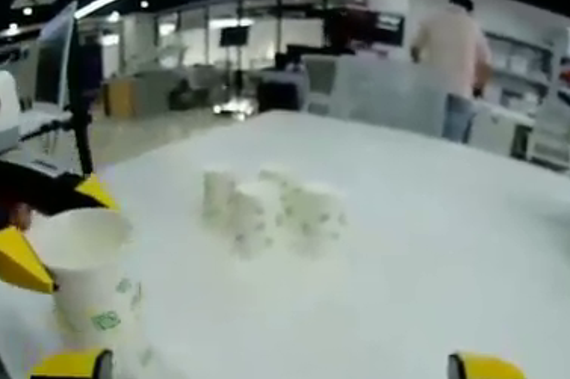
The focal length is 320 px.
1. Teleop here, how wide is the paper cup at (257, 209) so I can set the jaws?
66 mm
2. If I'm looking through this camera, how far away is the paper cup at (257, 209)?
363 mm
